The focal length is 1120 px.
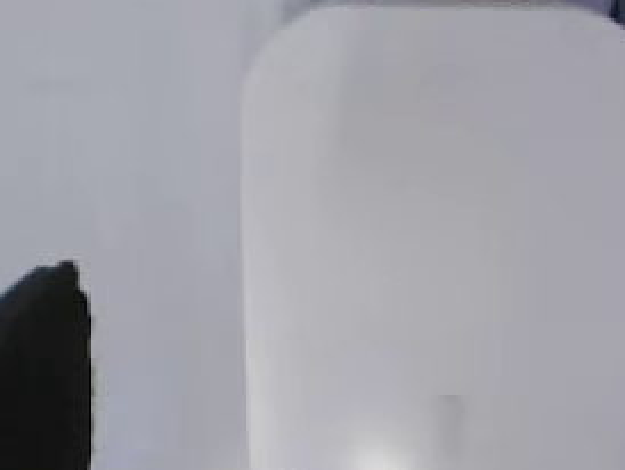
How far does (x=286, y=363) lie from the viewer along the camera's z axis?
170 mm

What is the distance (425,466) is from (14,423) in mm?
87

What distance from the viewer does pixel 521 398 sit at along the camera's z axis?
0.170 meters

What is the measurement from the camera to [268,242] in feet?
0.534

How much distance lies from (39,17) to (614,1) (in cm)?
9.2

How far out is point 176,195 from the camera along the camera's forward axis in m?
0.193

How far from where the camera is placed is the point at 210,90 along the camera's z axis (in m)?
0.185

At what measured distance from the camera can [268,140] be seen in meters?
0.158

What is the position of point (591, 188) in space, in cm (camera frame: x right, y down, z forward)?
(3.9, -0.6, 15.6)

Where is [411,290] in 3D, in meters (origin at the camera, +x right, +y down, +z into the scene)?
(0.014, 0.008, 0.163)

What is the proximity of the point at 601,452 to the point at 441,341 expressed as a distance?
31mm

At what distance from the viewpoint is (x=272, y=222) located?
0.162 metres

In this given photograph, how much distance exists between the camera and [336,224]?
161 millimetres

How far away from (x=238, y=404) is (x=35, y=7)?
0.080 meters

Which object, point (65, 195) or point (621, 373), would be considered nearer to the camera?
point (621, 373)

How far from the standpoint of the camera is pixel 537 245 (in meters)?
0.159

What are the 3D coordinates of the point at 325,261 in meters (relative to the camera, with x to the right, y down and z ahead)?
(0.002, 0.004, 0.163)

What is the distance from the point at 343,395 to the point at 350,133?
0.135 ft

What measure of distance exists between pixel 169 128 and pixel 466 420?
2.66 inches

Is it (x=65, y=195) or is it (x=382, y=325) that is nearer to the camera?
(x=382, y=325)
